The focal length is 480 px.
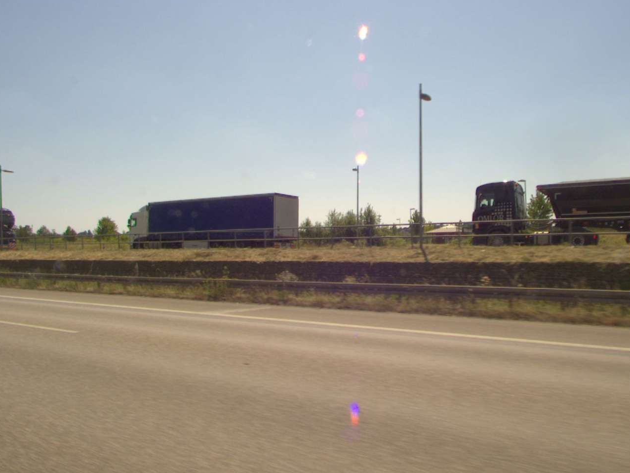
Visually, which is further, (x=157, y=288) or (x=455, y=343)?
(x=157, y=288)

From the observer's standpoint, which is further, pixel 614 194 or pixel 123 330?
pixel 614 194

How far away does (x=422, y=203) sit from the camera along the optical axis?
19.3 m

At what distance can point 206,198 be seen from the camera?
3717cm

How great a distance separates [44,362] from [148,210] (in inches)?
1398

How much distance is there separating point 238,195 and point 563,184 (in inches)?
845

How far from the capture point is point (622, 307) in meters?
10.7

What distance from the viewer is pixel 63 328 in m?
11.2

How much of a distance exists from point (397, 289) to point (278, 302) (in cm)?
433

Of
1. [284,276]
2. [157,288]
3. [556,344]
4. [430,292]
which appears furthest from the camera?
[157,288]

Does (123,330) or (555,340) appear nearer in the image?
(555,340)

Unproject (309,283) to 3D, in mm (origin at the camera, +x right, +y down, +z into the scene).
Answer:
(-170, 1530, 16200)

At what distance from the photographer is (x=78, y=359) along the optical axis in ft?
25.3

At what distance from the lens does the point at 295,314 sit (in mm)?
13605

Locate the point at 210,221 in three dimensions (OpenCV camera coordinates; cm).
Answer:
(-776, -109, 3689)

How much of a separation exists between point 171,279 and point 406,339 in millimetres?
13641

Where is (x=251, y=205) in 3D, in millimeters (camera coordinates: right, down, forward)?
(-4376, -2054, 34414)

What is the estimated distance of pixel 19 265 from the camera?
112 feet

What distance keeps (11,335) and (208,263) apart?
43.6ft

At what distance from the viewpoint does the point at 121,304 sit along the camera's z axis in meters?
17.1

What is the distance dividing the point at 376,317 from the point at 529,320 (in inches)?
154

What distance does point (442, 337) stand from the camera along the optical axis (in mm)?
9409

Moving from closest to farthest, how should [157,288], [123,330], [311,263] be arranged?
[123,330]
[311,263]
[157,288]
